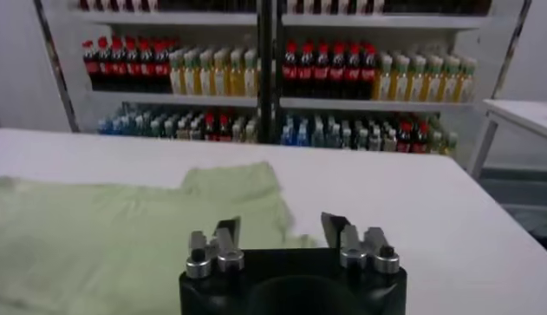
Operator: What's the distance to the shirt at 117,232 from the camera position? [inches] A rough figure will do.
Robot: 16 inches
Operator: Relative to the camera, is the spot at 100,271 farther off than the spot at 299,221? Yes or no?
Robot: no
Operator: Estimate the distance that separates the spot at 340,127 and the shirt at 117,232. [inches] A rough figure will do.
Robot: 49 inches
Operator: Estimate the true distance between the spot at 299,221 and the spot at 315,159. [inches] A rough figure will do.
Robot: 9 inches
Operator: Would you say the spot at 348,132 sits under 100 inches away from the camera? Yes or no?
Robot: yes
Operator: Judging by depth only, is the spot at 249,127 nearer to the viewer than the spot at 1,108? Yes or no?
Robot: yes
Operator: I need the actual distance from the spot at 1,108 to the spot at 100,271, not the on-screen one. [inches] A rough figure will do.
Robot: 110 inches
